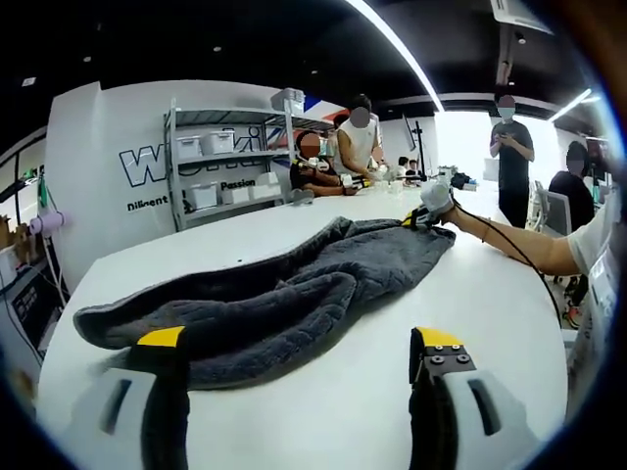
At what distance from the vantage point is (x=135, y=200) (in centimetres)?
187.7

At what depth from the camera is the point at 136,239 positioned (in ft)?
3.299

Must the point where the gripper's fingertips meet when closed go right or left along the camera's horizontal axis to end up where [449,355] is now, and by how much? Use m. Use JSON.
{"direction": "right", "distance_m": 0.066}

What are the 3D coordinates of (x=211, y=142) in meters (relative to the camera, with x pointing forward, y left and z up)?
(1.921, 1.068, 1.031)

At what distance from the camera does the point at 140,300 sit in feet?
0.542

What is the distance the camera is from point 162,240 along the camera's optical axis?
0.722 m

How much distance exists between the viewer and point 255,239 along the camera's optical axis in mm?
580

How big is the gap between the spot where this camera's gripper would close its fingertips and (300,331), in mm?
72

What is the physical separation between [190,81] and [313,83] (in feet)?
8.363

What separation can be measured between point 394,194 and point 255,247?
3.685ft

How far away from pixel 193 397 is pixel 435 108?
7.108 meters

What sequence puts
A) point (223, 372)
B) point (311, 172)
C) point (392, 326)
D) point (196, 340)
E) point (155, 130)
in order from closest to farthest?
point (223, 372) → point (196, 340) → point (392, 326) → point (311, 172) → point (155, 130)

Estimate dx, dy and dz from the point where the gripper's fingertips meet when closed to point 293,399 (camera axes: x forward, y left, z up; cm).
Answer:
(0.3, 1.0, -7.9)

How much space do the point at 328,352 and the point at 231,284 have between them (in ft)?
0.464

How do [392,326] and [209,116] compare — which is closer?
[392,326]

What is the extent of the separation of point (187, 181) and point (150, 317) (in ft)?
9.331

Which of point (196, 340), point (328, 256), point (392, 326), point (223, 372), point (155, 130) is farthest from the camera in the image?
point (155, 130)

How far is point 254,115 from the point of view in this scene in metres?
2.573

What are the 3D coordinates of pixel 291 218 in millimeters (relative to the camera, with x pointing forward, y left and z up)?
(823, 69, 71)

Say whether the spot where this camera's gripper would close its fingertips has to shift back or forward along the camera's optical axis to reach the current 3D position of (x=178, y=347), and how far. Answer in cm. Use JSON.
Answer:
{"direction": "back", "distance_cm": 4.9}

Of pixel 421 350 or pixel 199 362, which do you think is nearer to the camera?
pixel 421 350

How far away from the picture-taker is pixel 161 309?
173 millimetres

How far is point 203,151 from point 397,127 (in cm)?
582.3

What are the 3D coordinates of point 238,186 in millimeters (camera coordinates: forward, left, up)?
(3107, 1117, 799)

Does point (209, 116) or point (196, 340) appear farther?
point (209, 116)

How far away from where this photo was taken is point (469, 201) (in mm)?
890

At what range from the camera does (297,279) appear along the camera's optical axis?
0.288 meters
